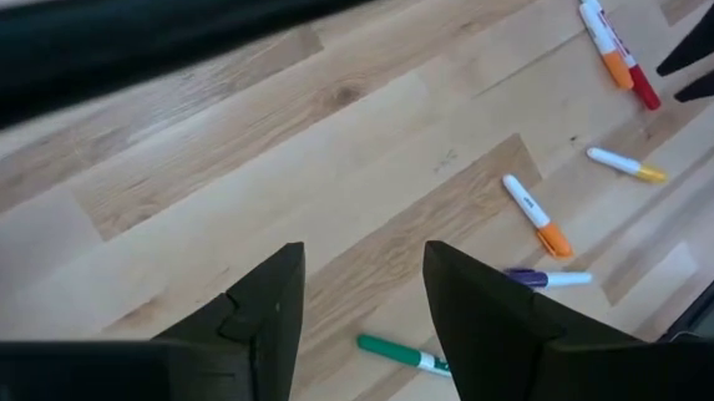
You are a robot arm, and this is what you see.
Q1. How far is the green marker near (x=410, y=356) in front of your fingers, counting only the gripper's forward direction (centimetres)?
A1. About 12.9 cm.

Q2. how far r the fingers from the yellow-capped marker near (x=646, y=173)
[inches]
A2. 14.6 in.

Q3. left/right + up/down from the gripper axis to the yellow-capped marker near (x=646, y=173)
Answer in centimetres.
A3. Right: 27.2 cm and down: 5.2 cm.

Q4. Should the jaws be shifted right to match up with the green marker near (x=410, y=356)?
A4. Yes.

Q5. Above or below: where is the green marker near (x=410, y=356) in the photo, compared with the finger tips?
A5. Below.

